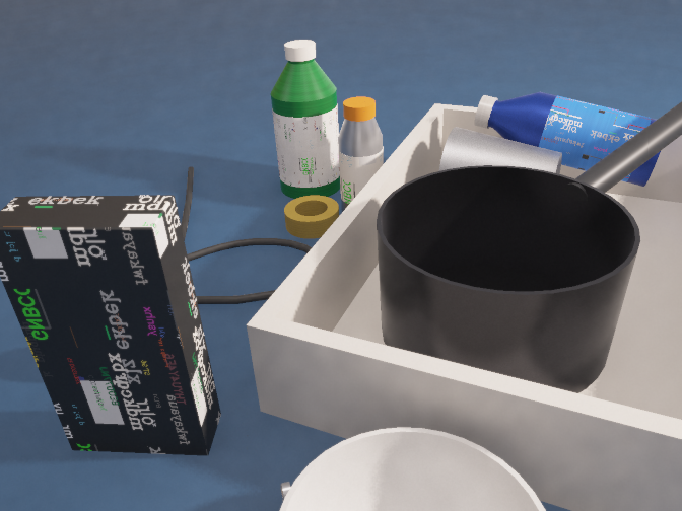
[request] Out of the box at (110, 319) and the bottle at (358, 147), which one is the farther away?
[reply] bottle
[request] Along the viewing direction, how far away is pixel (428, 238) in meters? Leave out the unit.
[reply] 0.52
[request] how far away is pixel (680, 227) from the camera in this shot
Answer in meters. Leave out the unit.
[reply] 0.59
[request] For pixel (374, 250) and pixel (225, 353), whose distance to the camera is larger?
[reply] pixel (374, 250)
[request] Pixel (558, 382) is it farther from camera than pixel (3, 339)? Write 1 for yes and 0 for no.
[reply] 0
